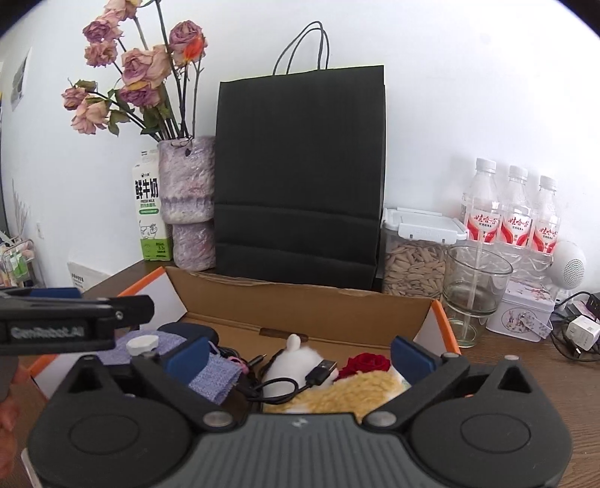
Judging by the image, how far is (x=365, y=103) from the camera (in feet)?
0.944

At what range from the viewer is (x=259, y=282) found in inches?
12.00

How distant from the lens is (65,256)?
927 mm

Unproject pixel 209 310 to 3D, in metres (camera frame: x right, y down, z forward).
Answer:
(-0.117, 0.049, 0.341)

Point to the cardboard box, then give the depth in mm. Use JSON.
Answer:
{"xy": [307, 300], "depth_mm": 299}

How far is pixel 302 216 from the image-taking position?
381 millimetres

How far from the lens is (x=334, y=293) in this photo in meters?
0.288

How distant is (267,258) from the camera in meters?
0.421

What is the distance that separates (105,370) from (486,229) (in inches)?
17.32

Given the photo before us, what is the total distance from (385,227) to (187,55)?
0.332 metres

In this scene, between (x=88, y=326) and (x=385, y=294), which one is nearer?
(x=88, y=326)

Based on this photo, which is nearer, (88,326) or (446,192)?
(88,326)

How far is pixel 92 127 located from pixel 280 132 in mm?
339

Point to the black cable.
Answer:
(278, 386)

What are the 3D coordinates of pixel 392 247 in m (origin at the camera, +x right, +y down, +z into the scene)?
(0.121, -0.031, 0.354)

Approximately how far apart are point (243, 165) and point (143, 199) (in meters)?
0.258

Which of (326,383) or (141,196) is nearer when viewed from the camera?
(326,383)

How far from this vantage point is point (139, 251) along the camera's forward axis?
0.698 metres

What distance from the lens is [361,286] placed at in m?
0.383
